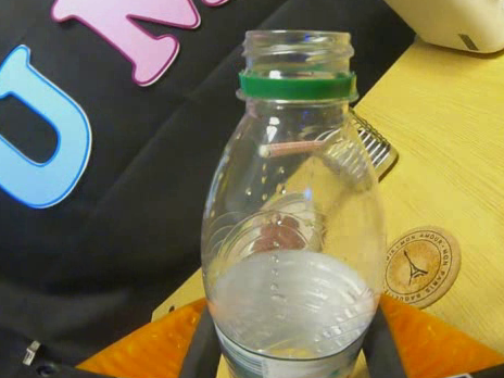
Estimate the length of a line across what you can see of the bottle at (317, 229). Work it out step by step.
Physical size: about 5.3 cm
Endpoints: (203, 229), (383, 229)
Size in pixels = 383 - 203 = 180 px
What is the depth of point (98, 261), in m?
0.706
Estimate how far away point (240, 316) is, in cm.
9.7
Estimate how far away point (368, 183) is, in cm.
10.0
